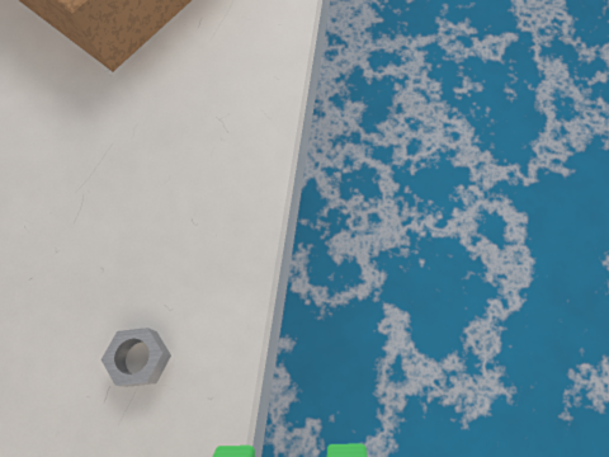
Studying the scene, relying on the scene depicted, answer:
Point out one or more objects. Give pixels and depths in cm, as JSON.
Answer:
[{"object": "nut", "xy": [121, 352], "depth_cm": 19.5}]

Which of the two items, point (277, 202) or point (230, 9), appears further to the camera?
point (230, 9)

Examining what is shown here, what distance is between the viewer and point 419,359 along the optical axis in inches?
35.53

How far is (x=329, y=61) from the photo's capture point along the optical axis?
1123 millimetres

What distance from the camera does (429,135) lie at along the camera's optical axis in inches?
41.21

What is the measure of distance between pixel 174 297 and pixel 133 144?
72mm

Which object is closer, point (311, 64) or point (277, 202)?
point (277, 202)

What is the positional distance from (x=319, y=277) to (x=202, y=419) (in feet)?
2.556

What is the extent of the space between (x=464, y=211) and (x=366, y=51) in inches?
16.52

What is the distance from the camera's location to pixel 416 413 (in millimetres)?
874

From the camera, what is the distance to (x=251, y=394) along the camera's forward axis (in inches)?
7.54

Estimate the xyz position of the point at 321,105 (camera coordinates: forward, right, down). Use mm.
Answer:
(1088, 37, -258)

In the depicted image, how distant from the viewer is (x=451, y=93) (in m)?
1.076

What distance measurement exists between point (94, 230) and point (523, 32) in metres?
1.146

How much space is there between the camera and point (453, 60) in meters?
1.102

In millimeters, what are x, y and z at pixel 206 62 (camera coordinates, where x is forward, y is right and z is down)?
(242, -45, -76)

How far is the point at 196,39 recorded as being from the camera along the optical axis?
0.246 meters

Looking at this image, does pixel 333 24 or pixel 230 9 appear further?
pixel 333 24
